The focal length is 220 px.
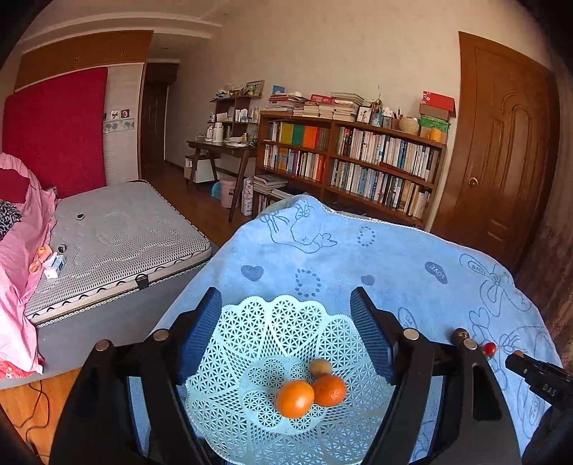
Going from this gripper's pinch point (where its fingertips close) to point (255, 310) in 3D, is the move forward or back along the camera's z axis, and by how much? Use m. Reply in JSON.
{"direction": "forward", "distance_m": 0.116}

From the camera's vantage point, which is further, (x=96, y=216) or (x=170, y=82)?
(x=170, y=82)

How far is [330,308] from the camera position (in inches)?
12.84

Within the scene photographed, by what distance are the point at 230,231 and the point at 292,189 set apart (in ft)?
2.299

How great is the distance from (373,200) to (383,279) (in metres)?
1.191

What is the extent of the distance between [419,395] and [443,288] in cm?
46.6

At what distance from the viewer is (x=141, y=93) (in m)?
2.315

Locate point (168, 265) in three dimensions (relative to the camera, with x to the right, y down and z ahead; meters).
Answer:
(-0.528, 0.142, 0.903)

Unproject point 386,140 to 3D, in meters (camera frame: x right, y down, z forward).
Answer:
(0.682, -0.630, 1.268)

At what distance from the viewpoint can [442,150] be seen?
0.989 meters

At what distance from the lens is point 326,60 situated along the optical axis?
145.1 centimetres

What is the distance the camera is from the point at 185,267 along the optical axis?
0.982 meters

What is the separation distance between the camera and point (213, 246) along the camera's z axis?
118.6 cm

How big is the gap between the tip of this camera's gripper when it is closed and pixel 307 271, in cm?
26.5

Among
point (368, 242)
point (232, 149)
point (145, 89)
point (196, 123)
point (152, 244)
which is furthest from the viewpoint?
point (145, 89)

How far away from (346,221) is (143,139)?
5.412m

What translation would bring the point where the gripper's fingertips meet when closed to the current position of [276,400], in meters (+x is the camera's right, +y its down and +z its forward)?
(-0.007, 0.127, 0.039)

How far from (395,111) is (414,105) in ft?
0.502

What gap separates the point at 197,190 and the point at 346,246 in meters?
2.883

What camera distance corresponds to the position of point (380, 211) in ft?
4.745

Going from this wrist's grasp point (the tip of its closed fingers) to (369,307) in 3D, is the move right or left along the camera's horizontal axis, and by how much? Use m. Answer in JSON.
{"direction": "right", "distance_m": 0.040}

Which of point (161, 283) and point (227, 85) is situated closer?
point (161, 283)

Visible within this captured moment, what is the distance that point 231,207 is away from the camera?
2258mm

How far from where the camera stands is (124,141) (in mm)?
2430

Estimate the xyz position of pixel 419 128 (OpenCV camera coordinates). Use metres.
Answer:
(0.868, -0.680, 1.101)

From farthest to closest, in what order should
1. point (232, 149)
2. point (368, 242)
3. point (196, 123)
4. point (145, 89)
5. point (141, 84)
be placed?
point (145, 89) > point (196, 123) > point (141, 84) > point (232, 149) > point (368, 242)

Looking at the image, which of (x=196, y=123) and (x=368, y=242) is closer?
(x=368, y=242)
